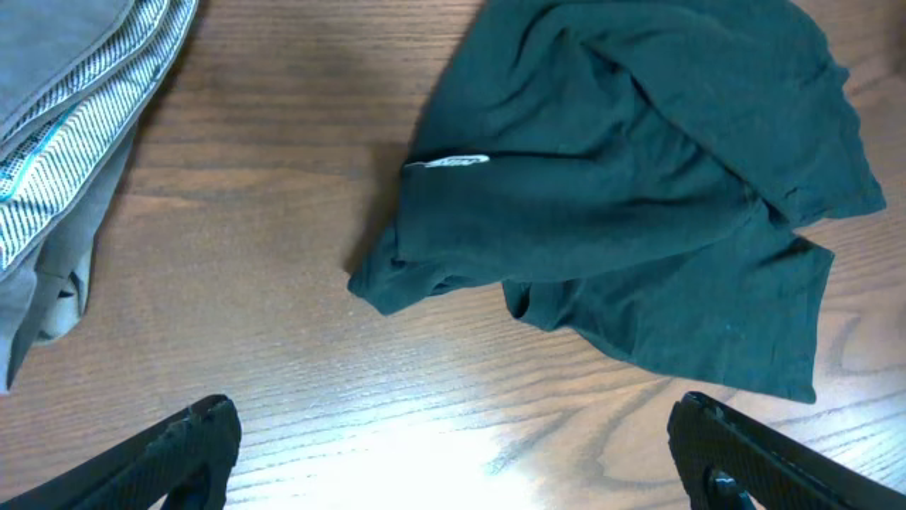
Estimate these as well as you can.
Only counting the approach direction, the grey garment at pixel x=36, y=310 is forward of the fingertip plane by 98 mm.
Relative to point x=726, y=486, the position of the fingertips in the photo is higher.
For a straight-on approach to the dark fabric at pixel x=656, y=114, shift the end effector 155 mm right and 14 mm up.
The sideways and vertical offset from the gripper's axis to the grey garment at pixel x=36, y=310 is 185 mm left and 38 mm down.
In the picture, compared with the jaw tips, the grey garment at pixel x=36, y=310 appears higher.
